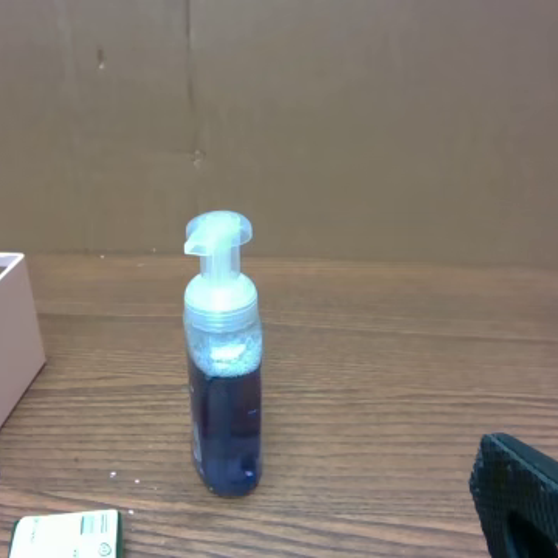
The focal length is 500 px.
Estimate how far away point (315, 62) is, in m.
0.527
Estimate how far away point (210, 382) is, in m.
0.270
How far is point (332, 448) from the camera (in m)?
0.347
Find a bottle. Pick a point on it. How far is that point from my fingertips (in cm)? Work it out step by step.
Where the fingertips would meet: at (225, 461), depth ≈ 9.5 cm
Bottle: at (223, 380), depth ≈ 26.7 cm
Forward = object depth − fingertip depth = 26.7 − 9.5 = 17.2 cm
Right of the fingertips ≈ -0.1 cm
Down from the fingertips ≈ 2.0 cm
Total distance = √(forward² + right² + down²) = √(17.2² + (-0.1)² + 2.0²) = 17.3 cm
